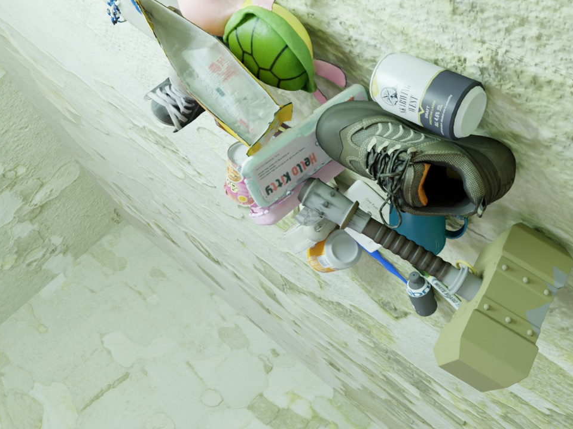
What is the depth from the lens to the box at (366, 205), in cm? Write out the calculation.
Opposite edges: (366, 183), (366, 250)
Real size across the line of sight ~ 11.4 cm
Size in pixels = 250 - 183 = 67 px
Focal length ~ 550 px
Depth = focal length * real size / size in pixels = 550 * 11.4 / 67 = 93.6 cm
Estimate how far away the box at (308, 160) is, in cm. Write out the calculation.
Opposite edges: (245, 185), (368, 97)
Real size across the line of sight ~ 19.8 cm
Size in pixels = sqrt((368 - 245)**2 + (185 - 97)**2) = 151 px
Depth = focal length * real size / size in pixels = 550 * 19.8 / 151 = 72.1 cm
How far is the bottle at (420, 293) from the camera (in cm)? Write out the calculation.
Opposite edges: (412, 271), (430, 315)
Real size across the line of sight ~ 8.7 cm
Size in pixels = sqrt((430 - 412)**2 + (315 - 271)**2) = 48 px
Depth = focal length * real size / size in pixels = 550 * 8.7 / 48 = 99.7 cm
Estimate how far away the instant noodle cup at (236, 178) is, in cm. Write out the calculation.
Opposite edges: (236, 142), (243, 206)
Real size across the line of sight ~ 13.1 cm
Size in pixels = sqrt((243 - 236)**2 + (206 - 142)**2) = 64 px
Depth = focal length * real size / size in pixels = 550 * 13.1 / 64 = 112.6 cm
